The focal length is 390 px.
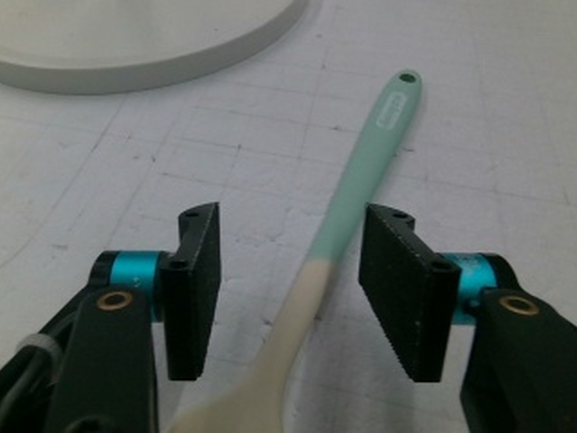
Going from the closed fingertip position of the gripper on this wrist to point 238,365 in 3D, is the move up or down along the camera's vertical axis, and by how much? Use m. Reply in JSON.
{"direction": "down", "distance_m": 0.033}

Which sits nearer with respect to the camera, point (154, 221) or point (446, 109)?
point (154, 221)

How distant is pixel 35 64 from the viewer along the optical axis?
6.30 inches

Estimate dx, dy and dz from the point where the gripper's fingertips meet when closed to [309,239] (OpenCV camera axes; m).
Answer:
(0.007, 0.000, 0.018)

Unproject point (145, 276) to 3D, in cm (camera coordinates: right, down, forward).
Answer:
(-2.8, 1.2, 7.5)

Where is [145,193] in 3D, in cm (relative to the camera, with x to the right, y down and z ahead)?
(-5.2, -0.8, 13.8)

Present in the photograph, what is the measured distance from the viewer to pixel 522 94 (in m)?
0.184

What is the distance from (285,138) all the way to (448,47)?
0.106 metres

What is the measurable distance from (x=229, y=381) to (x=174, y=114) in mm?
111

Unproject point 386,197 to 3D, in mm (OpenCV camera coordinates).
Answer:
(35, -7, 144)

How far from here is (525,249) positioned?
5.31 inches

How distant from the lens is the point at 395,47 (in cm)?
20.1

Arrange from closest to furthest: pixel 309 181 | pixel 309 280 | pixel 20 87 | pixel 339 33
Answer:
1. pixel 309 280
2. pixel 309 181
3. pixel 20 87
4. pixel 339 33

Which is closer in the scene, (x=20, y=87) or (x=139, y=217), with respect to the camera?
(x=139, y=217)

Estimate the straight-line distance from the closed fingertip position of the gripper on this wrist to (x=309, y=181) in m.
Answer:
0.039

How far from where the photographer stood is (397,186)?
147 mm

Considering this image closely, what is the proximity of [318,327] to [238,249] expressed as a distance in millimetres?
35

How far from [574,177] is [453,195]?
0.049 meters

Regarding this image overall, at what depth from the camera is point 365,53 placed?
7.74 inches

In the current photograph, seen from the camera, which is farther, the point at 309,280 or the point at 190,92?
the point at 190,92

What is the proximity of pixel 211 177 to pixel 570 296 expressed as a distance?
12.2 centimetres

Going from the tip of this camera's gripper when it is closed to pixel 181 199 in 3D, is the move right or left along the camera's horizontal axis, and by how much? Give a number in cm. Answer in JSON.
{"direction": "left", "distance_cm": 3.8}

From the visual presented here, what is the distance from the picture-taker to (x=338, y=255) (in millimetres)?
128

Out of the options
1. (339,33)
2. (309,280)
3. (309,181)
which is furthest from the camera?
(339,33)

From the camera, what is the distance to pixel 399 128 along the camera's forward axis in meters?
0.160

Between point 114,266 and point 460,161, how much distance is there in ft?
0.437

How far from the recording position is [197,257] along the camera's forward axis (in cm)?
7.5
